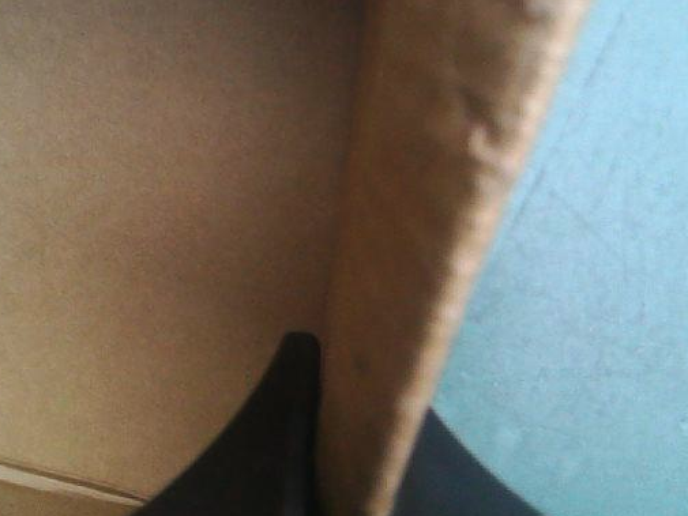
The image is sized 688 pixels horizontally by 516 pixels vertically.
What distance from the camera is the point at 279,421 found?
0.089m

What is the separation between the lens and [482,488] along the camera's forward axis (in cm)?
7.6

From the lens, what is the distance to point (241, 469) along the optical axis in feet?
0.256

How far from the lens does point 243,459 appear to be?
0.080 metres

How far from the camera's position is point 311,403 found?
9.7 cm

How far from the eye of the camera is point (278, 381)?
10.0cm

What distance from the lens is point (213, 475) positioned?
0.077 meters
